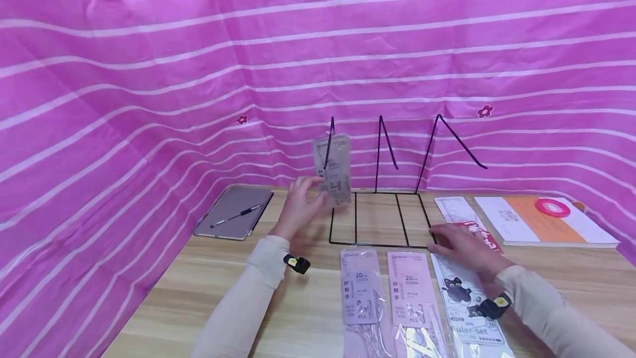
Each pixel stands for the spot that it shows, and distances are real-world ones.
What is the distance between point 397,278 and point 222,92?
23.17 inches

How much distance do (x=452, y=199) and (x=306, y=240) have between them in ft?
1.443

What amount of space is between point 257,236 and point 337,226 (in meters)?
0.212

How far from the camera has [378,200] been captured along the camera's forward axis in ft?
2.256

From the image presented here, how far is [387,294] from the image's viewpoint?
0.451 meters

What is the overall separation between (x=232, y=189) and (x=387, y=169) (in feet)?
1.660

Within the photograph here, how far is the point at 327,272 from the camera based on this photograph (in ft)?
1.665

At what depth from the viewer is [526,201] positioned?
24.88 inches

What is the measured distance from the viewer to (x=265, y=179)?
77.2cm

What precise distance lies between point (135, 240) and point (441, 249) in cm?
62.8

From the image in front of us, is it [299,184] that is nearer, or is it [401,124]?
[299,184]

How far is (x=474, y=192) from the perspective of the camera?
26.15 inches

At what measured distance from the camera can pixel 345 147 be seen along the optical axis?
1.655 ft

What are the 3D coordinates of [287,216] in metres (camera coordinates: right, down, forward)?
(-0.070, 0.085, 0.469)

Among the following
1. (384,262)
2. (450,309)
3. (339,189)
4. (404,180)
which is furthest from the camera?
(404,180)

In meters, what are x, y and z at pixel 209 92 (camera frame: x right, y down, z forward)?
(-0.239, -0.205, 0.492)

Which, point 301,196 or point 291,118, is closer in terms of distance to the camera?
point 301,196

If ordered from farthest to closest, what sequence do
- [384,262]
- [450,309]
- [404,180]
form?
[404,180] > [384,262] > [450,309]

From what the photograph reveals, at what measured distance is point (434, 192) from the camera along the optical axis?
2.277 ft

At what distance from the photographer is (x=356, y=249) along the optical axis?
1.787 feet

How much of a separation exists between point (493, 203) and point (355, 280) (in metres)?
0.461

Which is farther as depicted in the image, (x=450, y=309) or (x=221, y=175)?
(x=221, y=175)

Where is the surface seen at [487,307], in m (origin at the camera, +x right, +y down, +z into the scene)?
(0.289, 0.247, 0.402)
